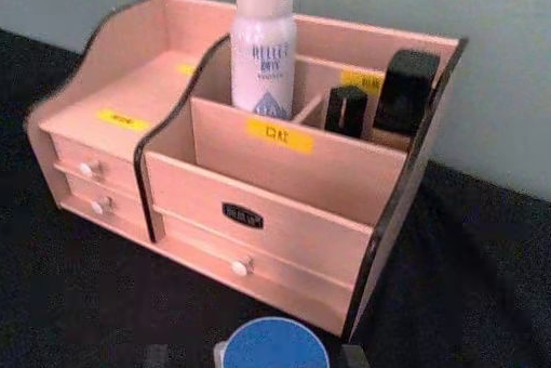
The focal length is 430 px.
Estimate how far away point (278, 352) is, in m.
0.21
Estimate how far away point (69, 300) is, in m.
0.31
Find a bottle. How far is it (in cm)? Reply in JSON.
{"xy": [263, 33], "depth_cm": 26.3}
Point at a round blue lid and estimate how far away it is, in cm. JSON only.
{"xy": [274, 358], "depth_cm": 21.2}
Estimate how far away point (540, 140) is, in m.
0.37
